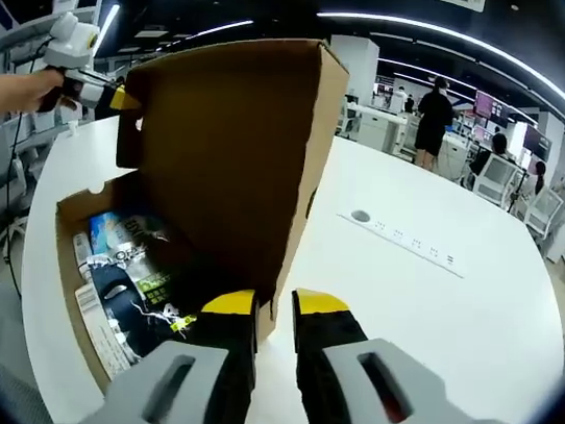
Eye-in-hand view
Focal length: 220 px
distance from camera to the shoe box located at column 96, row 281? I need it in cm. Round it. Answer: 15 cm
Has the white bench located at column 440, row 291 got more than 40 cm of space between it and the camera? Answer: no
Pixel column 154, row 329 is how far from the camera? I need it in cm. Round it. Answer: 13 cm
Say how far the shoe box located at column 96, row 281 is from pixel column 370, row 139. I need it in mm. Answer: 3165 mm
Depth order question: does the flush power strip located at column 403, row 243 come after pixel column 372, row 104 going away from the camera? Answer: no
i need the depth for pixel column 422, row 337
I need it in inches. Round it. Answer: 8 in
